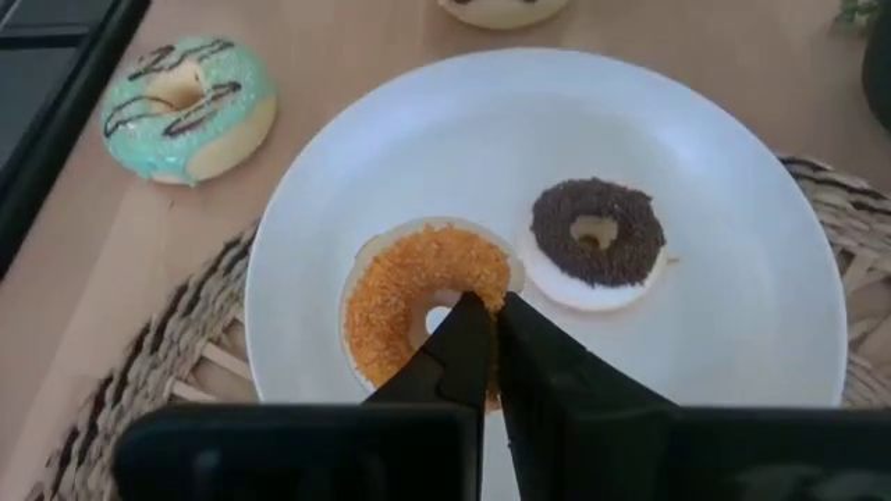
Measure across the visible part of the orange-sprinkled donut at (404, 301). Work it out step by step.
Real size ≈ 4.2 cm
Opposite edges: (341, 333), (497, 235)
Size in pixels = sqrt((497 - 341)^2 + (333 - 235)^2) = 184 px
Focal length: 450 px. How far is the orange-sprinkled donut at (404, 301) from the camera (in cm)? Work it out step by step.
Distance from the camera = focal length * real size / size in pixels = 450 * 4.2 / 184 = 10.3 cm
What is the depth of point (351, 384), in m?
0.156
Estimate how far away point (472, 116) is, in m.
0.199
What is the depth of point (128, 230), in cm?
21.6
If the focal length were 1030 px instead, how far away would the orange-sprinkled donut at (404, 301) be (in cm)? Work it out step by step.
Distance from the camera = focal length * real size / size in pixels = 1030 * 4.2 / 184 = 23.5 cm
